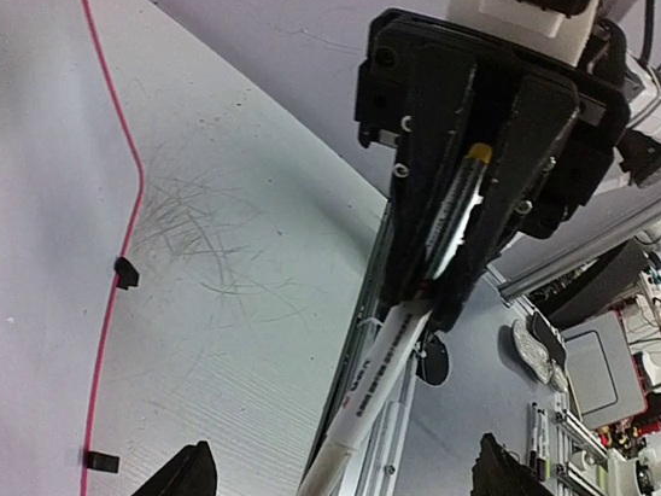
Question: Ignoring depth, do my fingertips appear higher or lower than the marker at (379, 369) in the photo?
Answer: The fingertips are lower in the photo.

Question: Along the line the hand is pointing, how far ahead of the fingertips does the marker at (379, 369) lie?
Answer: The marker at (379, 369) is 1.6 centimeters ahead.

